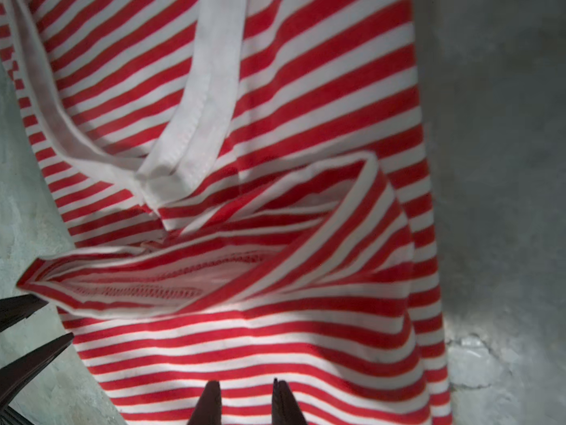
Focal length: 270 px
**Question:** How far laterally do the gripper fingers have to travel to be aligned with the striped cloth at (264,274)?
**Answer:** Right: 0.8 cm.

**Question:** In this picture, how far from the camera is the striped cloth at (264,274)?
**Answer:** 9.0 cm.

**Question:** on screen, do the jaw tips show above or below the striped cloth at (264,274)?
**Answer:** Below.

